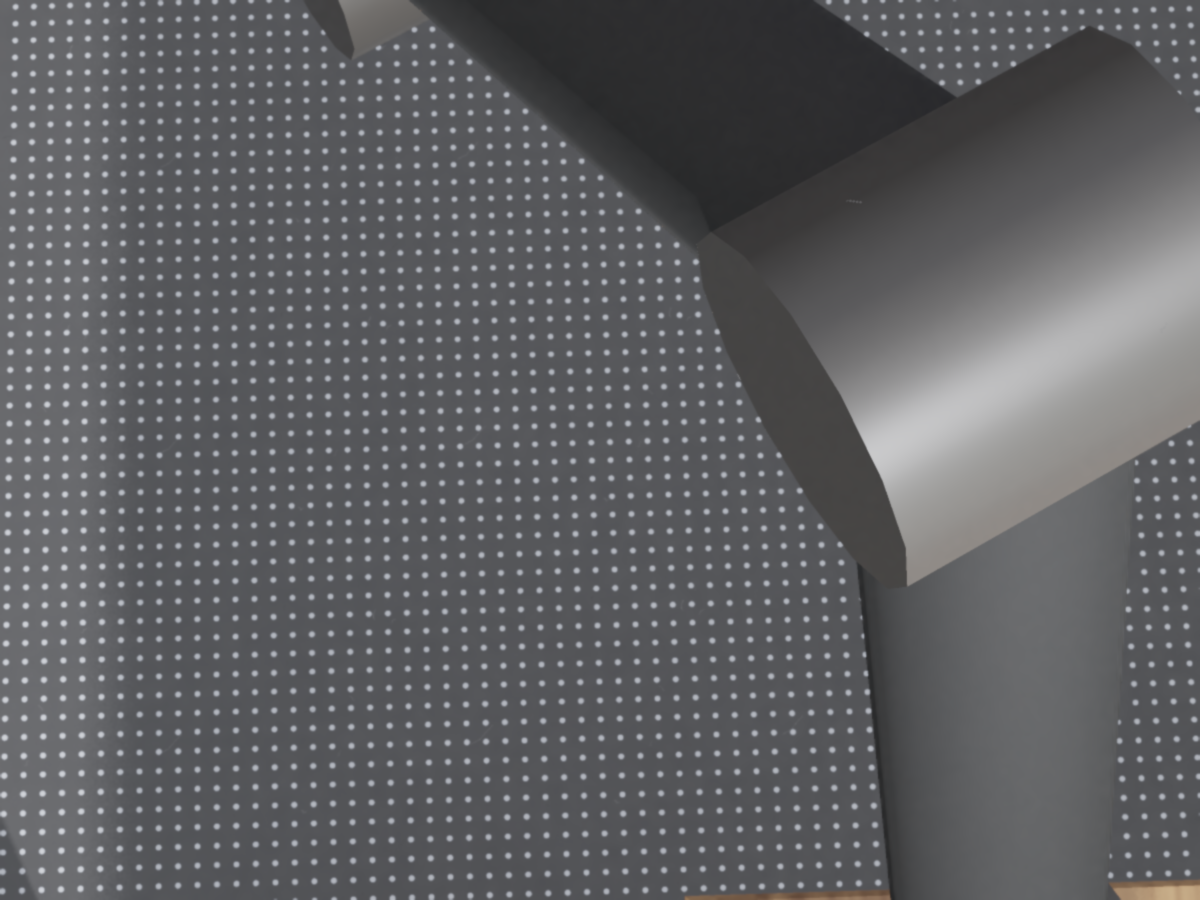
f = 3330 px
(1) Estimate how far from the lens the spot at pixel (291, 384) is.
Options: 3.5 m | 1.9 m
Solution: 1.9 m
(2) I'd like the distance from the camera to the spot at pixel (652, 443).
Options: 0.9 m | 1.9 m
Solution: 1.9 m
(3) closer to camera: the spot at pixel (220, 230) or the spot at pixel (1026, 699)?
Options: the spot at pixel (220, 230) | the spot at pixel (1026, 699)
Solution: the spot at pixel (1026, 699)
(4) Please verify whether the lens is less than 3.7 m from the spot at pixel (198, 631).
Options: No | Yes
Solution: Yes
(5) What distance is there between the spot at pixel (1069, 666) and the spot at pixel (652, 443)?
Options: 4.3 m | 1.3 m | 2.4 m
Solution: 1.3 m
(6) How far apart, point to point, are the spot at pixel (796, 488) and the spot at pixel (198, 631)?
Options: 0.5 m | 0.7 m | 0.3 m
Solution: 0.3 m
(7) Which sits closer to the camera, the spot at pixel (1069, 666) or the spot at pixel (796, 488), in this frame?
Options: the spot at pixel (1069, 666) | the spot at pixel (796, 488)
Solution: the spot at pixel (1069, 666)
